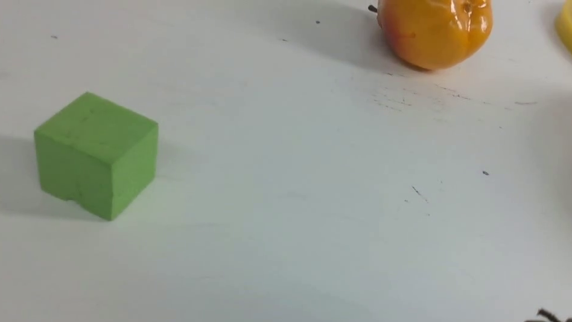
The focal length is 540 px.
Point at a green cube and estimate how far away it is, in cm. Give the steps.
Position in the image: (97, 139)
Edge pixels: (38, 128), (151, 180)
Size in the image = sqrt((151 - 38)^2 + (180 - 128)^2) = 124 px
Real size: about 5.3 cm
Distance from the camera = focal length * real size / size in the image = 540 * 5.3 / 124 = 23.1 cm
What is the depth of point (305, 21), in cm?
41.8
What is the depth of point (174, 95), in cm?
31.3
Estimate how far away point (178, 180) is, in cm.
27.0
